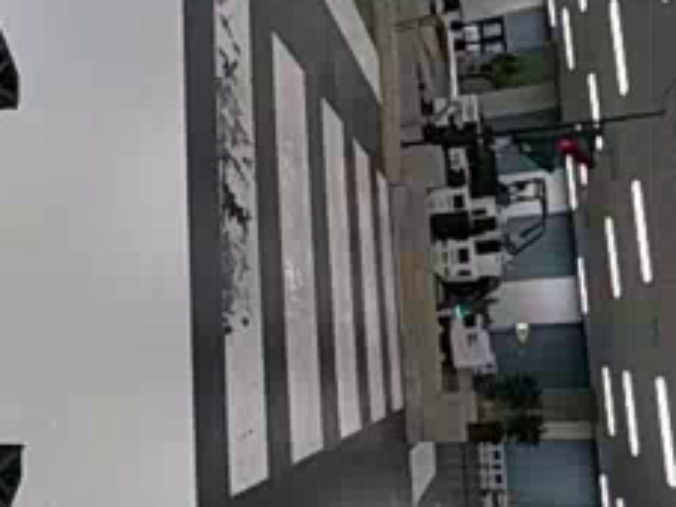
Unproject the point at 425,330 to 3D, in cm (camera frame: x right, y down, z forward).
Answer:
(93.7, 86.1, 729.4)

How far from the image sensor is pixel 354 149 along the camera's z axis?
5200 mm

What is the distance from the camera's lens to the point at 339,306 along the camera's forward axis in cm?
430.1

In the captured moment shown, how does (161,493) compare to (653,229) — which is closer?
(161,493)

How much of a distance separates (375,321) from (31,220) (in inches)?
196.65

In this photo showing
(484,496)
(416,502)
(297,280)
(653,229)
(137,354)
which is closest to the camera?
(137,354)

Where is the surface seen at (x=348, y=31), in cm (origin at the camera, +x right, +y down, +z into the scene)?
(6.5, -185.0, 546.9)

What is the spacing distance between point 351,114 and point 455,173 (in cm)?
426.5

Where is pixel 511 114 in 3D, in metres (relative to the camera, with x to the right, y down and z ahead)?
(3.962, -3.238, 15.735)

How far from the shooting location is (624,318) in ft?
33.144

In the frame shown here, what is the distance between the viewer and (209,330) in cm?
236.5

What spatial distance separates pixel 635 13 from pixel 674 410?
442.2cm

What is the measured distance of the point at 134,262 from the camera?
535mm

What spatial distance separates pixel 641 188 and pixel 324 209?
5486 mm

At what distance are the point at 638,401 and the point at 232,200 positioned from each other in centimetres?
845.5

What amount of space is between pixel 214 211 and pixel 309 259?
1261mm

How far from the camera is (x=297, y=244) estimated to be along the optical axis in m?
3.546

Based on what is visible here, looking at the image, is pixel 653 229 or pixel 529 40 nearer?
pixel 653 229

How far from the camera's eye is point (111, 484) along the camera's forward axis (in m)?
0.467

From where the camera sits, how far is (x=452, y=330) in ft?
29.990

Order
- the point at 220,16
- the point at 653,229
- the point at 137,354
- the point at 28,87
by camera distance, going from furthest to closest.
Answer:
the point at 653,229
the point at 220,16
the point at 137,354
the point at 28,87

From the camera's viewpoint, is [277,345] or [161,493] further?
[277,345]

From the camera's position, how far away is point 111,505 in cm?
46.4
